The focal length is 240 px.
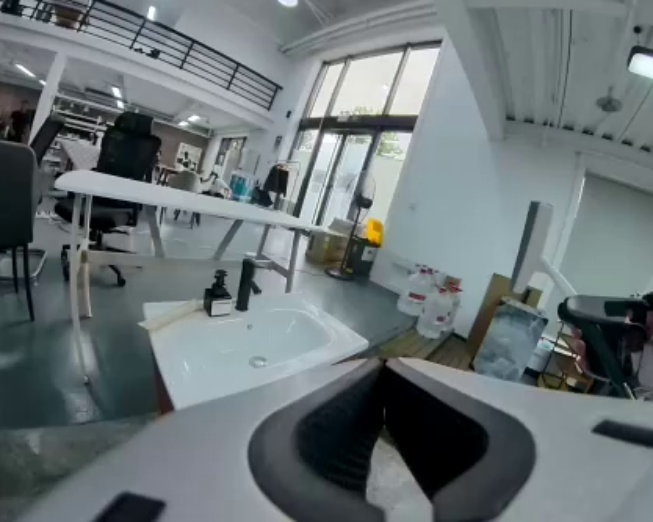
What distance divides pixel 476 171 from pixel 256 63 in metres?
5.929

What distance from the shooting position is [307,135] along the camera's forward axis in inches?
206.40

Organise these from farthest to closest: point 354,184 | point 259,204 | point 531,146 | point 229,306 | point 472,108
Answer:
point 259,204
point 354,184
point 472,108
point 531,146
point 229,306

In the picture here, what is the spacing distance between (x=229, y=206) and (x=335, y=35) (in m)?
5.503

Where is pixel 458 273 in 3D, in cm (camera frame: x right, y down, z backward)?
(162.0, 17.6, -264.9)

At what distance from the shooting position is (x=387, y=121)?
3.678 metres

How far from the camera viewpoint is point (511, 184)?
2191 mm

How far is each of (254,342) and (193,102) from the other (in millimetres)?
6549

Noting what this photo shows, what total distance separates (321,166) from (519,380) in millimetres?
4928

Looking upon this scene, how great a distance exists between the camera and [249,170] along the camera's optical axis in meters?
6.181

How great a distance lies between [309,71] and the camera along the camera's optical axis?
5.025 metres

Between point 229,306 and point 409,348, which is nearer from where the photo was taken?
point 229,306

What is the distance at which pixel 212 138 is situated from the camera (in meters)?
6.485

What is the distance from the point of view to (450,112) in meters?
2.709

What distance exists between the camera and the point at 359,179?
13.589 feet

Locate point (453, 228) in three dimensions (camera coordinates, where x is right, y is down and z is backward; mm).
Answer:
(1598, -412, -2701)

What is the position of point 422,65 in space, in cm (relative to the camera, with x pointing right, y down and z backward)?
(159.4, -361.6, -328.7)

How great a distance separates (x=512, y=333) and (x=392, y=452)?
159.5 cm

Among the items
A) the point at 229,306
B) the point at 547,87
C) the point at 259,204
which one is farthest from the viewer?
the point at 259,204

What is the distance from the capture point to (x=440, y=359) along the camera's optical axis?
6.462ft

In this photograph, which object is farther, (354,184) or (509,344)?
(354,184)

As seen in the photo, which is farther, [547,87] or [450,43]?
[450,43]

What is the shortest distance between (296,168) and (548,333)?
541.8 centimetres
